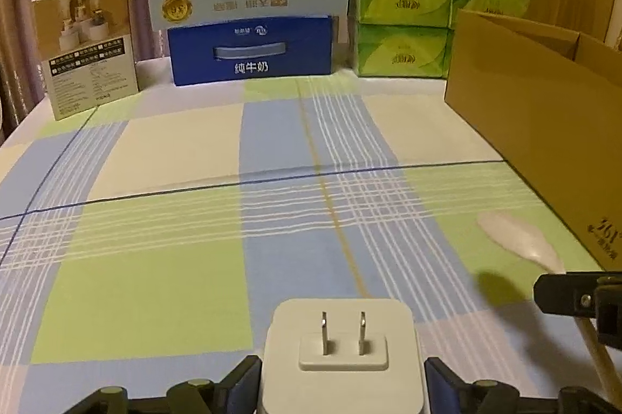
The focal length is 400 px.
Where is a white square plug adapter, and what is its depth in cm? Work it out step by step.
Pixel: (343, 379)
Endpoints: (260, 380), (424, 380)
Size in pixels = 424 - 260 = 164 px
Real size ≈ 5.4 cm
Depth = focal length * real size / size in pixels = 400 * 5.4 / 164 = 13.2 cm
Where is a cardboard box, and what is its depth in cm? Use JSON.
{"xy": [586, 123], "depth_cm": 25.7}
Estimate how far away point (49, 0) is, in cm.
31.1
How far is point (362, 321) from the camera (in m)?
0.13
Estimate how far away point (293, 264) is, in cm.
26.2
